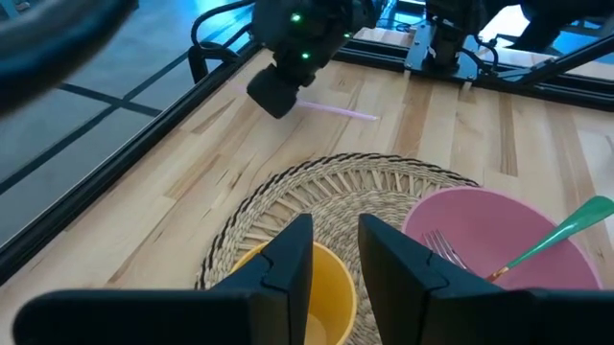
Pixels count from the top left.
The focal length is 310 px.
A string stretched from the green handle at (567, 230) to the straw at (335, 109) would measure 35.1 centimetres.
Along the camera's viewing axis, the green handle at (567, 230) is 25.8 centimetres out.
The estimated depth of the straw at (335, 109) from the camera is 52.0 centimetres.
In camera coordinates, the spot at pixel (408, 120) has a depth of 50.1 centimetres.
